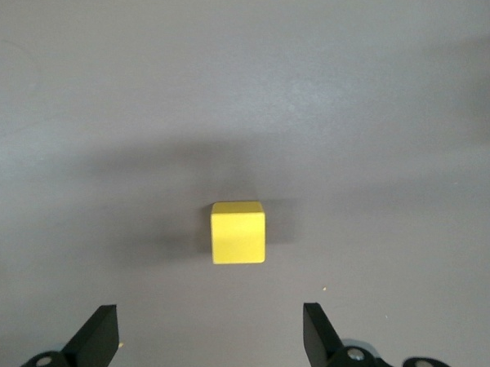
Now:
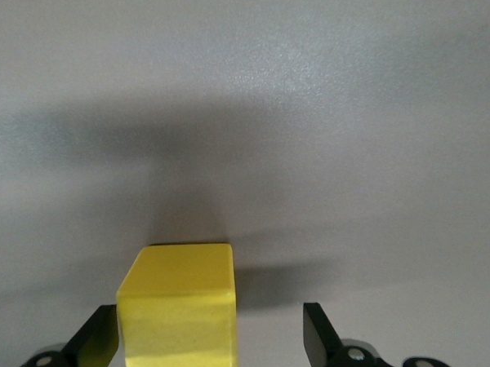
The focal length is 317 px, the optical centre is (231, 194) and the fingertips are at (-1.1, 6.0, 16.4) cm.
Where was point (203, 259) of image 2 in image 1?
[247, 206]
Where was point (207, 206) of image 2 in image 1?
[247, 183]
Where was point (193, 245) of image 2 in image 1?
[239, 203]
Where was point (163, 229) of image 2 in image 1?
[223, 195]
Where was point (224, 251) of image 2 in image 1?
[257, 203]
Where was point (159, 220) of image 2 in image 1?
[222, 190]
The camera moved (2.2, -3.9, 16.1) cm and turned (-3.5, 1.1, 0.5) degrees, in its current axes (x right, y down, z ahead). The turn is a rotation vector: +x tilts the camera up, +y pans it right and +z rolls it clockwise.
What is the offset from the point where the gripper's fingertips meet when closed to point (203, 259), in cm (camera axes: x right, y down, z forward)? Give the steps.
Match in image 1: (247, 206)
Lens distortion: small
Without the rotation = (247, 206) rotated by (3.5, -1.1, -0.5) degrees = (241, 187)
Disparity in y = 187 - 259 = -72 px
Pixels from centre = 187 - 194 = -7 px
Depth = (focal length * move down - pixels from centre * move ahead) / disparity = (317 * (-3.9) - (-7) * 16.1) / (-72) = (-1236.3 - (-112.7)) / (-72) = -1123.6 / (-72) = 15.6 cm
Right of the camera = (x - centre x) * depth / focal length = (203 - 231) * 15.6 / 317 = -1.4 cm
Down from the camera = (y - centre y) * depth / focal length = (259 - 194) * 15.6 / 317 = 3.2 cm
From the fingertips = (right, down, depth) - fingertips = (-1.4, 3.2, 15.6) - (-1.1, 6.0, 16.4) = (-0.3, -2.8, -0.8) cm
Is that point where the fingertips would close? no
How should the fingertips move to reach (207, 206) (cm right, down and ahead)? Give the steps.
Match in image 1: (247, 183)
Lens distortion: small
Without the rotation = (247, 183) rotated by (3.5, -1.1, -0.5) degrees = (241, 163)
Disparity in y = 163 - 206 = -43 px
Pixels from centre = 163 - 194 = -31 px
Depth = (focal length * move down - pixels from centre * move ahead) / disparity = (317 * (-3.9) - (-31) * 16.1) / (-43) = (-1236.3 - (-499.1)) / (-43) = -737.2 / (-43) = 17.1 cm
Right of the camera = (x - centre x) * depth / focal length = (207 - 231) * 17.1 / 317 = -1.3 cm
Down from the camera = (y - centre y) * depth / focal length = (206 - 194) * 17.1 / 317 = 0.6 cm
From the fingertips = (right, down, depth) - fingertips = (-1.3, 0.6, 17.1) - (-1.1, 6.0, 16.4) = (-0.2, -5.4, 0.7) cm
Is that point where the fingertips would close? no
